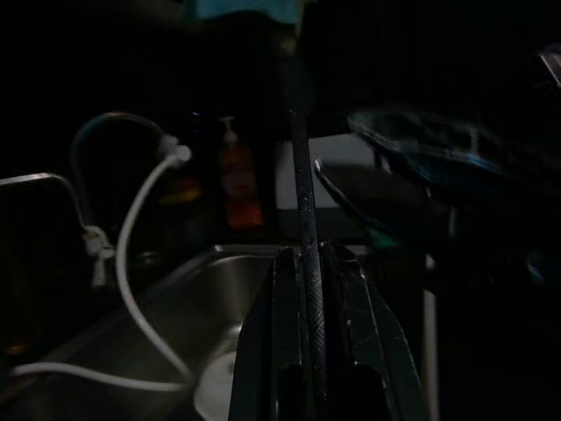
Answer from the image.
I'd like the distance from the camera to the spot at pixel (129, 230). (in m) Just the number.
0.508

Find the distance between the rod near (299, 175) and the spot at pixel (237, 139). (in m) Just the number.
0.790

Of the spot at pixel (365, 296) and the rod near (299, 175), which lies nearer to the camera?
spot at pixel (365, 296)

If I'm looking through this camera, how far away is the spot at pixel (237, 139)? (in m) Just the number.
0.875

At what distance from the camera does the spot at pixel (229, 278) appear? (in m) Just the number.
0.757

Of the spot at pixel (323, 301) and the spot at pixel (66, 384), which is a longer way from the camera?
spot at pixel (66, 384)

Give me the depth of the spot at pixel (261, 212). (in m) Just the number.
0.895

